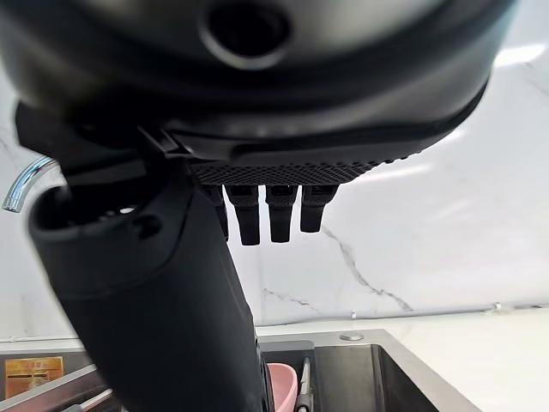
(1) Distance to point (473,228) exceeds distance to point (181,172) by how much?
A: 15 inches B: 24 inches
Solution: A: 15 inches
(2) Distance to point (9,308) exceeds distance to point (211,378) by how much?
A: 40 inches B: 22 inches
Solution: B: 22 inches
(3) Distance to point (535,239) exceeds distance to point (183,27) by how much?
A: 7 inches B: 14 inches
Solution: B: 14 inches
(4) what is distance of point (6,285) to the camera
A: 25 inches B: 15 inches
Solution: A: 25 inches
